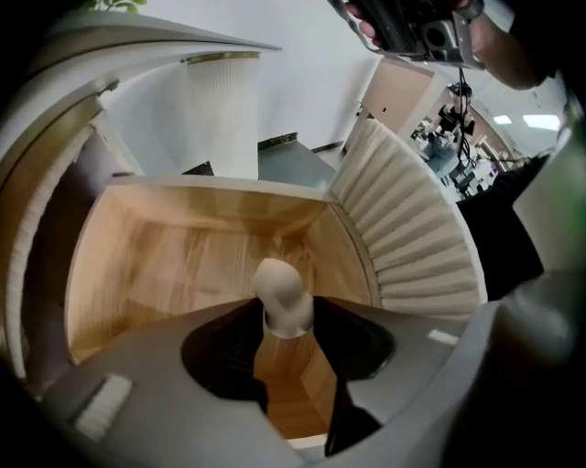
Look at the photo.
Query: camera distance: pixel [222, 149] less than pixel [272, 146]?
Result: yes
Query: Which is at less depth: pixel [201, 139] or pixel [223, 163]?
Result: pixel [201, 139]
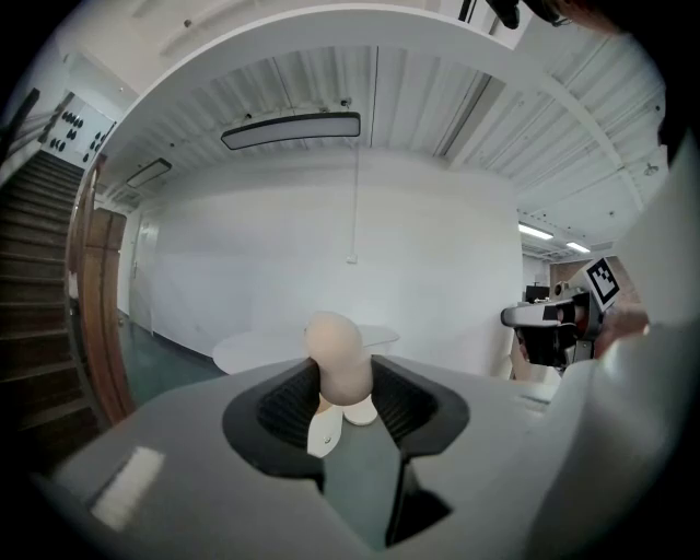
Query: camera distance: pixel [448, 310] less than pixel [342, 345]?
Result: no
